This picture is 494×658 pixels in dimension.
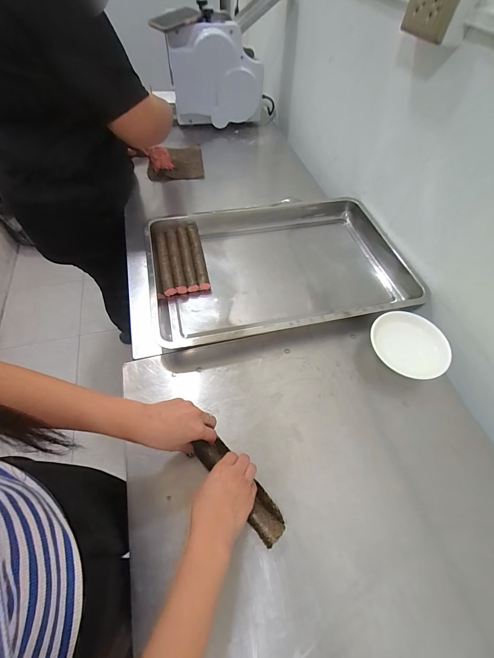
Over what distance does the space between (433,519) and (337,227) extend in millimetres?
668

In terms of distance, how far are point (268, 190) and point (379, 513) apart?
89.5cm

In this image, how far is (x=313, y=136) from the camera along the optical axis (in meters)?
0.880

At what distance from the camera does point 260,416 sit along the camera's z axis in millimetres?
500

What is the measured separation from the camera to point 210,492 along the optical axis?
354mm

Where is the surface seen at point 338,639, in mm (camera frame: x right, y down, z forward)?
(114, 385, 353)

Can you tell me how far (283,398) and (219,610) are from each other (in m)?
0.299

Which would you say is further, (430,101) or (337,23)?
(337,23)

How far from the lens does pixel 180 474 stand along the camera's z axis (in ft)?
1.459

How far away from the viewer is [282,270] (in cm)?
69.7

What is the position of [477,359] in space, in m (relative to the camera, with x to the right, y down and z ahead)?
(0.438, 0.058, 0.541)

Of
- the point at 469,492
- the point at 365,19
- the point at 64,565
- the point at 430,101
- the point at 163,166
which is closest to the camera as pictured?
the point at 64,565

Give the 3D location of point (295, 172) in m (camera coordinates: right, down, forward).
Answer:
(0.158, -0.508, 0.925)

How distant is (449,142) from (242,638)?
834 millimetres

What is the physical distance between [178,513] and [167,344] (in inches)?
10.45

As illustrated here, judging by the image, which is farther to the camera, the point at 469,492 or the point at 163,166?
the point at 163,166

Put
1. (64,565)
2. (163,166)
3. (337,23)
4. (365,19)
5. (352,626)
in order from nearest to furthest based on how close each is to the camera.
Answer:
(64,565) → (352,626) → (365,19) → (337,23) → (163,166)

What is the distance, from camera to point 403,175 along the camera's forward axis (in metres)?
0.640

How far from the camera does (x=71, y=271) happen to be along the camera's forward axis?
1.543 m

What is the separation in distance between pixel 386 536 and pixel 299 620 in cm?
16.3

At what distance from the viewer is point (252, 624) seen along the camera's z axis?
359 millimetres

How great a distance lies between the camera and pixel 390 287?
2.214 ft

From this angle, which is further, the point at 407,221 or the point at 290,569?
the point at 407,221
